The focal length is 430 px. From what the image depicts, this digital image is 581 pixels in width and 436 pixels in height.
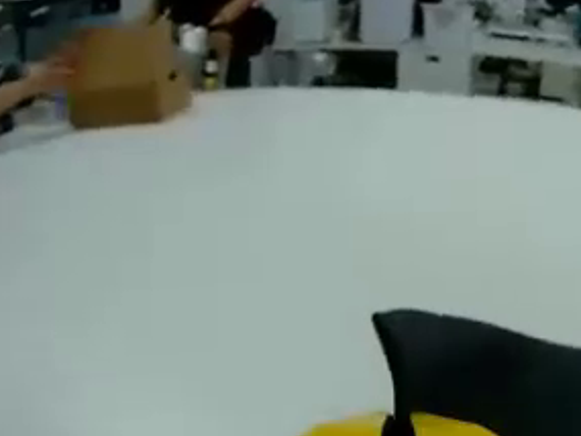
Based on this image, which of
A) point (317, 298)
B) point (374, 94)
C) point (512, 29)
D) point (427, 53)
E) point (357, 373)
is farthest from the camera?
point (512, 29)

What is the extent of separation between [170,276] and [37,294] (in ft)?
0.547

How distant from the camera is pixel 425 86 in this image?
2.251 metres

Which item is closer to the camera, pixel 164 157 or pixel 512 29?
pixel 164 157

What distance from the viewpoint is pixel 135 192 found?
2.006ft

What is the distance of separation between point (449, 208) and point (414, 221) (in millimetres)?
49

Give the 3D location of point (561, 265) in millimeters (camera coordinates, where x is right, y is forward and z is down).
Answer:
(239, 329, 43)

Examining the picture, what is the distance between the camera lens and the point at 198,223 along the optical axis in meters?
0.499

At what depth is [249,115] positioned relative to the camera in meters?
0.942

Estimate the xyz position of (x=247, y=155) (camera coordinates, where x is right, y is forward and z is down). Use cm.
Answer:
(-7.0, 68.5, -9.8)

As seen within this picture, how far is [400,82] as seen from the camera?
2.307 metres

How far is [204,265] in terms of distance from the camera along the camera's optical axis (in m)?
0.416

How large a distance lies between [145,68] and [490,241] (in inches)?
31.60

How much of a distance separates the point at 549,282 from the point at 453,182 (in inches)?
8.90

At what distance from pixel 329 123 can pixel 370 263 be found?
0.482m

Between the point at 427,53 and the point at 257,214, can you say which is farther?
the point at 427,53

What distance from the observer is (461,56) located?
2.115m

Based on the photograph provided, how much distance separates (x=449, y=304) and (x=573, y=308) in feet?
0.335

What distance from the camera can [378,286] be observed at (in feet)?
1.149

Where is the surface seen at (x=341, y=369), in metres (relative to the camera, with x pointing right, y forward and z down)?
(0.031, 0.276, 0.102)

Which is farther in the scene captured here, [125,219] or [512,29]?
[512,29]

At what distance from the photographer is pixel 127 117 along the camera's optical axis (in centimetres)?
95.5

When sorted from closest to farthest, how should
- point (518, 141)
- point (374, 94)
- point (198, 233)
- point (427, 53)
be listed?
point (198, 233) < point (518, 141) < point (374, 94) < point (427, 53)
